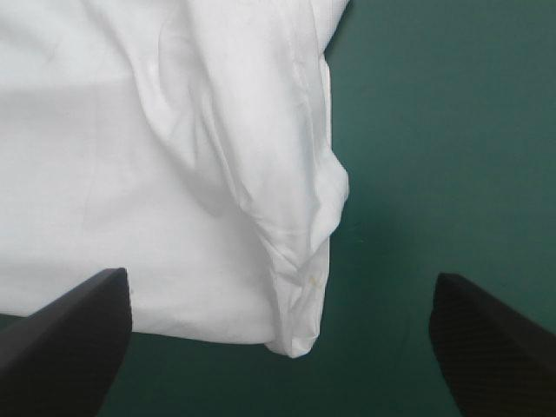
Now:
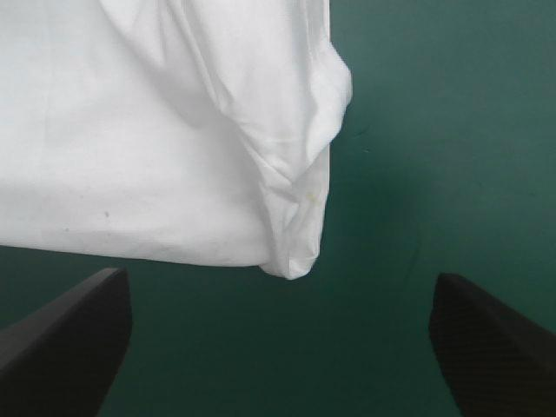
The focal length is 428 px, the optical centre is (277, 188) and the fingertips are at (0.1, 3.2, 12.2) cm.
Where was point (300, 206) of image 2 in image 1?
[303, 289]
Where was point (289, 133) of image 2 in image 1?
[296, 226]
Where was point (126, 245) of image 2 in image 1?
[146, 321]
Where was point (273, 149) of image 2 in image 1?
[282, 240]
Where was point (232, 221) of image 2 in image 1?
[243, 301]
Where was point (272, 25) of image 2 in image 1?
[285, 141]
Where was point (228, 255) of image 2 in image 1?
[238, 333]
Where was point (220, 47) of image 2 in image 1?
[243, 158]
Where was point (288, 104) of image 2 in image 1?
[296, 203]
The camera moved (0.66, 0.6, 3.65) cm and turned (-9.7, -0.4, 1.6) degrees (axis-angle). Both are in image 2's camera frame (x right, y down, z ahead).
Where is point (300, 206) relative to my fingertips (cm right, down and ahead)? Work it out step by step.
Same point in image 1: (303, 289)
Lens distortion: small
With the camera's turn undone = (303, 289) rotated by (9.7, 0.4, -1.6) degrees = (307, 214)
Disparity in y = 214 − 206 = 8 px, too small to triangulate
Estimated depth ≈ 21.2 cm
Right of the camera = (x − centre x) × depth ÷ focal length = (300 − 277) × 21.2 ÷ 428 = 1.1 cm
Down from the camera = (y − centre y) × depth ÷ focal length = (206 − 188) × 21.2 ÷ 428 = 0.9 cm
Offset = (right, down, depth) − fingertips = (1.1, 0.9, 21.2) − (0.1, 3.2, 12.2) = (1.0, -2.3, 9.0) cm
Between the fingers? no
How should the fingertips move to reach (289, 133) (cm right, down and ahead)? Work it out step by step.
Same point in image 1: (296, 226)
Lens distortion: small
With the camera's turn undone = (296, 226) rotated by (9.7, 0.4, -1.6) degrees = (299, 153)
Disparity in y = 153 − 133 = 20 px
Pixels from centre = 153 − 188 = -35 px
Depth = (focal length × move down − pixels from centre × move ahead) ÷ disparity = (428 × 0.6 − (-35) × 3.65) ÷ 20 = (256.8 − (-127.75)) ÷ 20 = 384.55 ÷ 20 = 19.2 cm
Right of the camera = (x − centre x) × depth ÷ focal length = (289 − 277) × 19.2 ÷ 428 = 0.5 cm
Down from the camera = (y − centre y) × depth ÷ focal length = (133 − 188) × 19.2 ÷ 428 = -2.5 cm
Offset = (right, down, depth) − fingertips = (0.5, -2.5, 19.2) − (0.1, 3.2, 12.2) = (0.4, -5.7, 7.0) cm
Between the fingers? no
